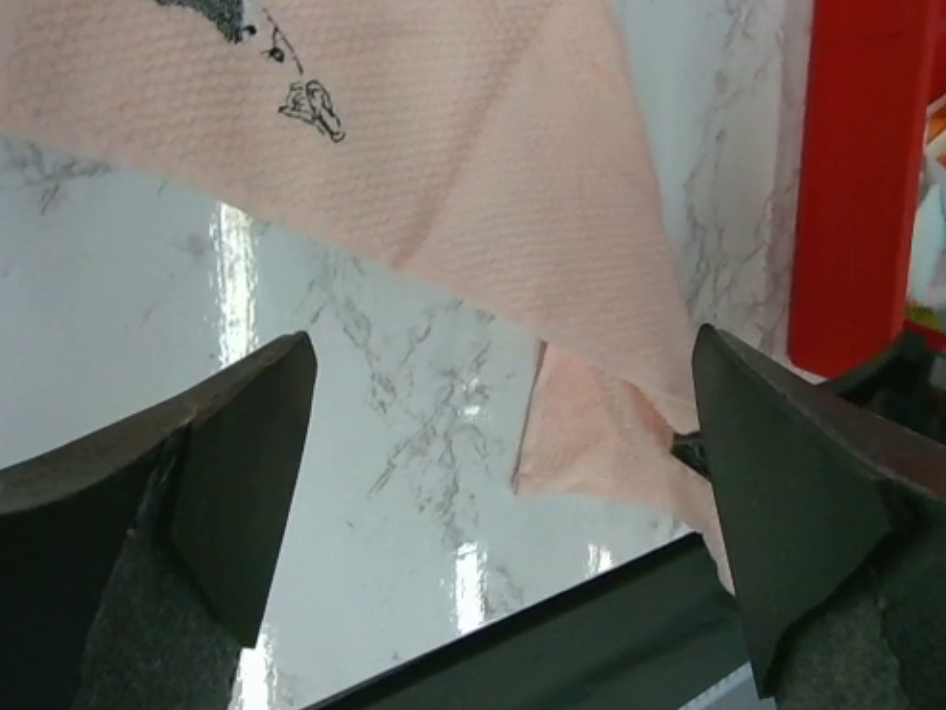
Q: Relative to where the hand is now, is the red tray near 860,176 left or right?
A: right
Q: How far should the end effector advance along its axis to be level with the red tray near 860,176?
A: 0.241 m
